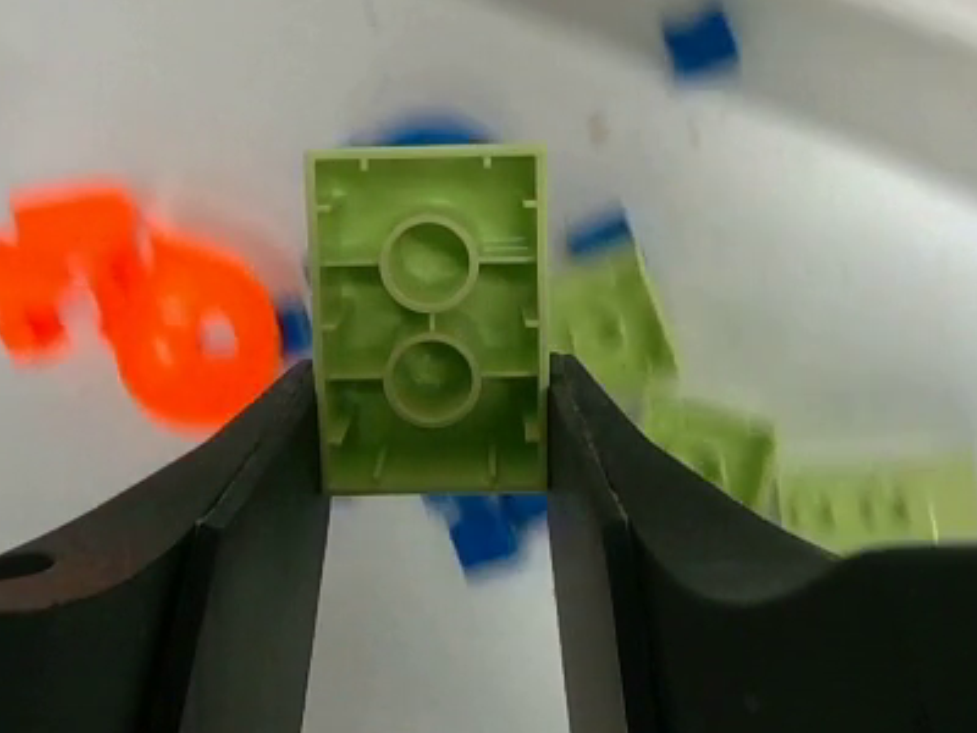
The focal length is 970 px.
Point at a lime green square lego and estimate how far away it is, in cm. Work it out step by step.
Location: (428, 235)
Edge pixels: (425, 148), (432, 493)
Size in the image = sqrt((432 - 425)^2 + (493 - 148)^2) = 345 px
Real size: about 4.8 cm
Distance = focal length * real size / size in the image = 970 * 4.8 / 345 = 13.5 cm
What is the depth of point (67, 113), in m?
0.284
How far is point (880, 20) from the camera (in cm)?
23.9
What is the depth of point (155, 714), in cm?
6.3
